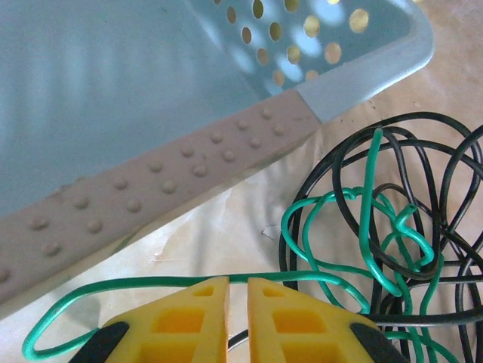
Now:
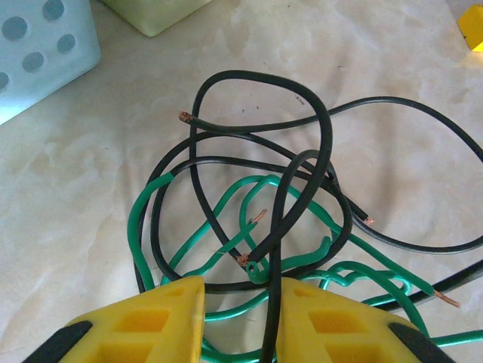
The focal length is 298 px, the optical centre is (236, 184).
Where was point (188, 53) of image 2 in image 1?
hidden
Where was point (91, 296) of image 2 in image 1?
[227, 235]
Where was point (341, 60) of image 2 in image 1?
[416, 97]
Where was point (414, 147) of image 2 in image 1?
[468, 179]
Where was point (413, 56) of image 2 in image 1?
[472, 106]
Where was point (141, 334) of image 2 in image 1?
on the gripper
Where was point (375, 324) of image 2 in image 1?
on the gripper
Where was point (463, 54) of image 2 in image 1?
out of view
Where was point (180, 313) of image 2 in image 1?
on the gripper
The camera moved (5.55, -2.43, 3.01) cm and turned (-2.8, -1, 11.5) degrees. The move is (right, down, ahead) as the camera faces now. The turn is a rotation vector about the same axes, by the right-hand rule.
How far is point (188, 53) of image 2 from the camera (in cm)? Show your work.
In image 1: hidden, so can't triangulate
Estimated depth ≈ 15.8 cm
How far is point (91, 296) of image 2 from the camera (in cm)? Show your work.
In image 1: (227, 235)
Lens distortion: small
With the camera's turn undone = (227, 235) rotated by (2.8, 1, -11.5) degrees = (241, 220)
Parallax in x = 241 - 91 = 150 px
Pixels from centre = 241 - 236 = 5 px
Depth = (focal length · move right - pixels from centre · move ahead) / parallax = (298 · 5.55 - 5 · 3.01) / 150 = (1653.9 - 15.05) / 150 = 1638.85 / 150 = 10.9 cm
